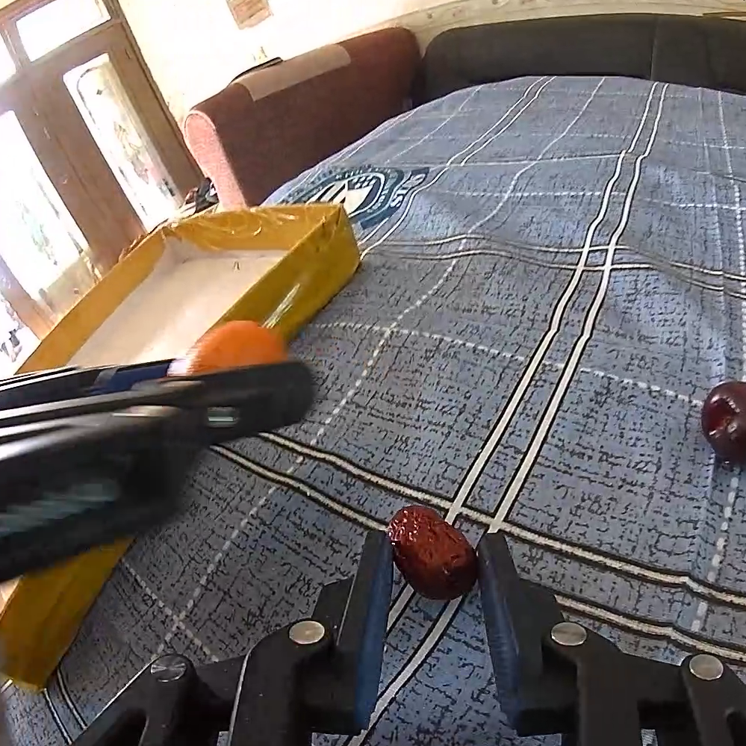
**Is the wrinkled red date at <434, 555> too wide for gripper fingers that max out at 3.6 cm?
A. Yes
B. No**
B. No

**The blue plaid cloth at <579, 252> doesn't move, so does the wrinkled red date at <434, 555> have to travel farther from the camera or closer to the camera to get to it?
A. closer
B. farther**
B. farther

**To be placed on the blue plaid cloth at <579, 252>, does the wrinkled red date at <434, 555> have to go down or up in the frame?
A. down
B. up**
B. up

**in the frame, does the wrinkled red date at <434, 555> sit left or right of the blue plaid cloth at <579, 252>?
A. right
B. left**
B. left

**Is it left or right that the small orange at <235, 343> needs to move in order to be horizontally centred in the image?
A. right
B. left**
A. right

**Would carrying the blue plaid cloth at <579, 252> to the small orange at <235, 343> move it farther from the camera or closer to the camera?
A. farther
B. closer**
B. closer

